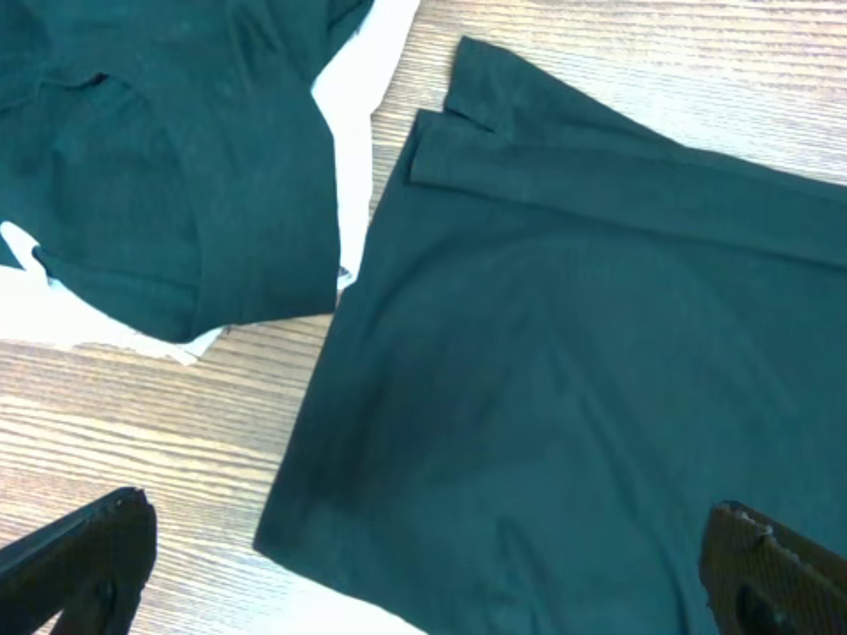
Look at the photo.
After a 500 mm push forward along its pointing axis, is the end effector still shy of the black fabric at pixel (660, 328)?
no
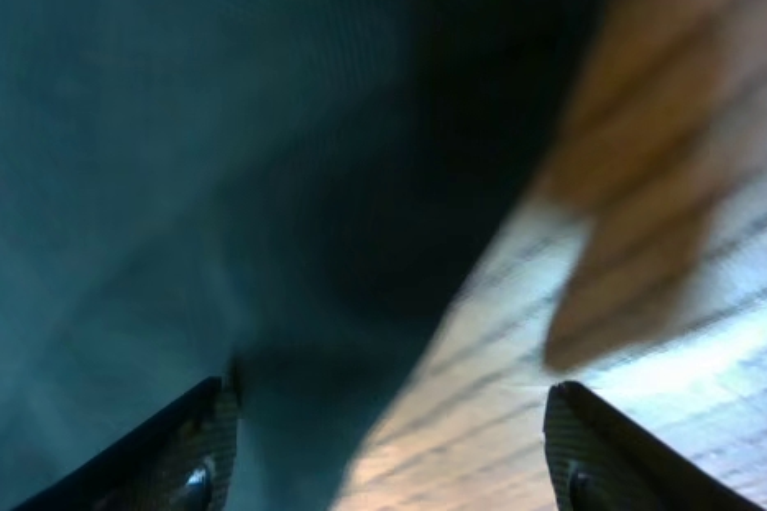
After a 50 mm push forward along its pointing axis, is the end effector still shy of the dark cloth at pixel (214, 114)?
no
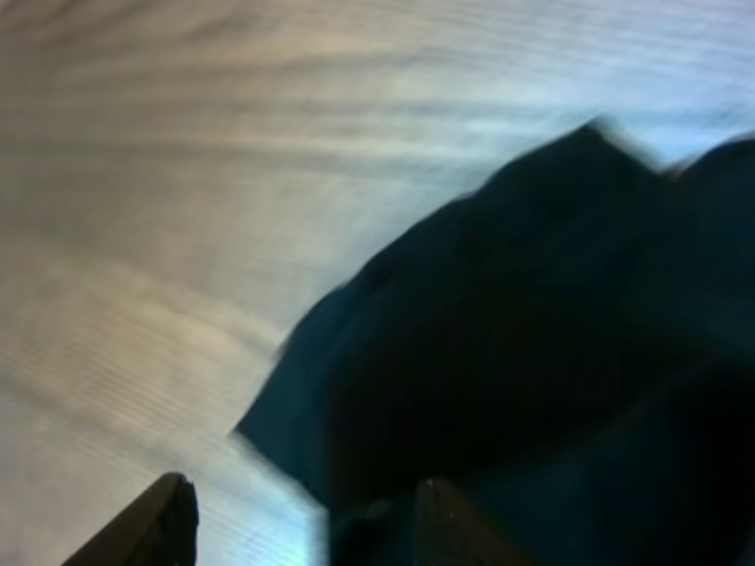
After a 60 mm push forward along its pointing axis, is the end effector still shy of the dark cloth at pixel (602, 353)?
yes
